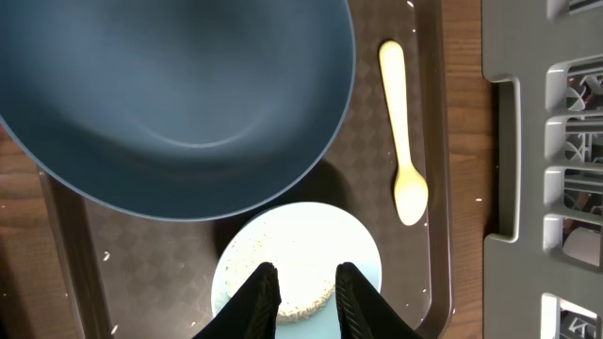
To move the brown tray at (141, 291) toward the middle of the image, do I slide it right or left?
right

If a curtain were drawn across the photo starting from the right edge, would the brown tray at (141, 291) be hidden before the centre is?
no

